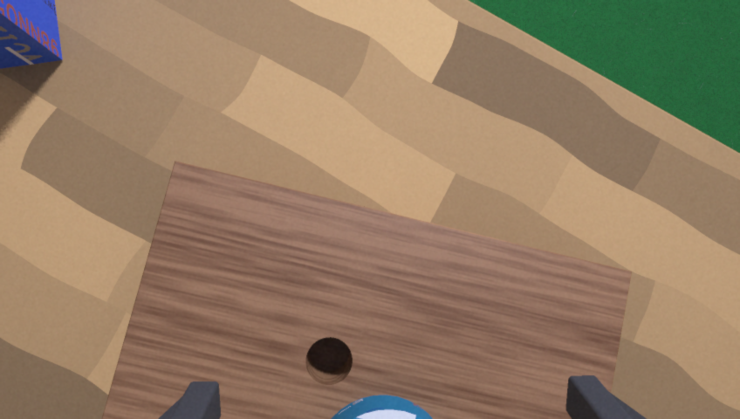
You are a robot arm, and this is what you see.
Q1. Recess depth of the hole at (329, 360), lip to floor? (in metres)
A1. approx. 0.026 meters

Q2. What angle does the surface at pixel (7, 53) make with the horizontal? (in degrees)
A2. approx. 90°

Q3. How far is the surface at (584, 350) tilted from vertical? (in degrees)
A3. approx. 90°

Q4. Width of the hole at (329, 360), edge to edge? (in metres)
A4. approx. 0.018 meters

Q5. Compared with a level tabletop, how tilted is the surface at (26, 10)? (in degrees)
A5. approx. 90°

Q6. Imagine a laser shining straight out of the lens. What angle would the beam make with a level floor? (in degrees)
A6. approx. 83°

